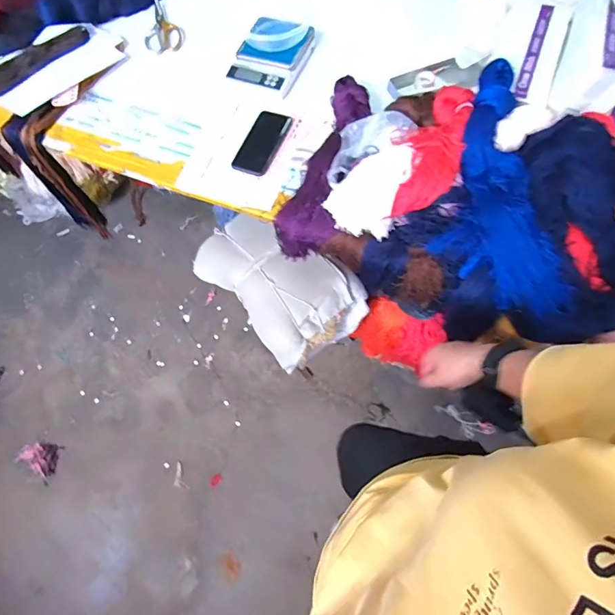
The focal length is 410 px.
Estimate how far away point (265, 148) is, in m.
0.91
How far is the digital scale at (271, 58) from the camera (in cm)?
100.3
